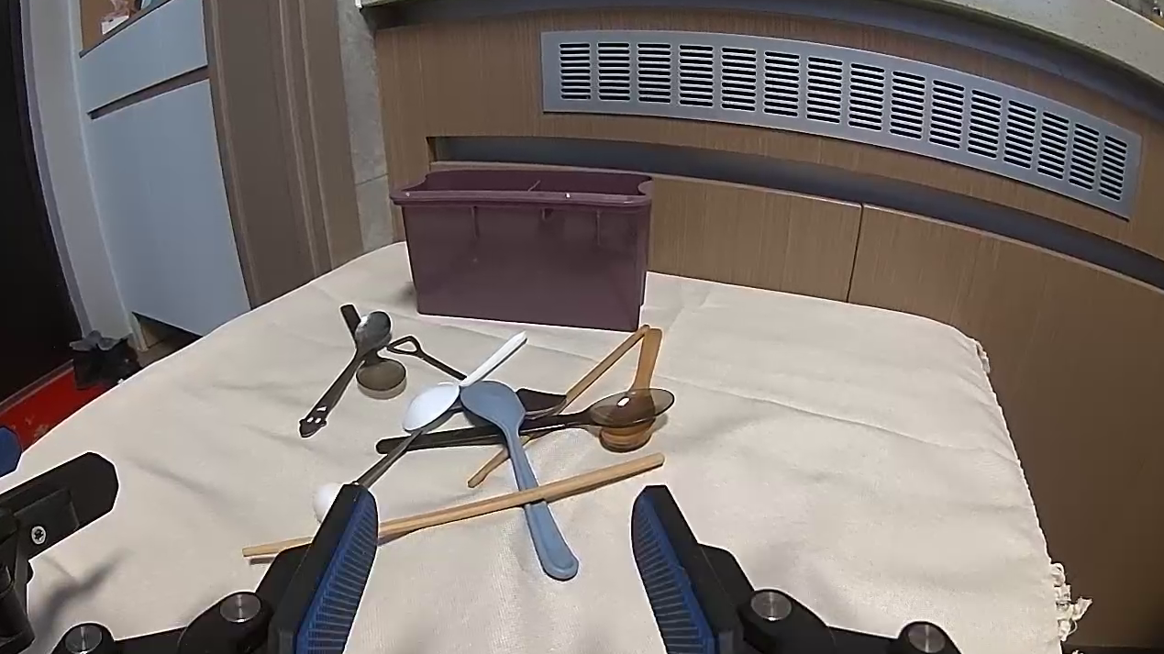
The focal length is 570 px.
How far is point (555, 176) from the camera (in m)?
0.44
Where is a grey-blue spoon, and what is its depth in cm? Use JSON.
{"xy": [493, 403], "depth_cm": 31.1}
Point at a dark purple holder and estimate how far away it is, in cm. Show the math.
Position in the image: (508, 245)
Opposite edges: (406, 238), (647, 253)
Size in pixels = √((647 - 406)² + (253 - 238)²) = 241 px
True size ≈ 17.9 cm
Depth = focal length · true size / size in pixels = 570 · 17.9 / 241 = 42.3 cm
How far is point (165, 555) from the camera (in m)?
0.23
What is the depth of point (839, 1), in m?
0.33
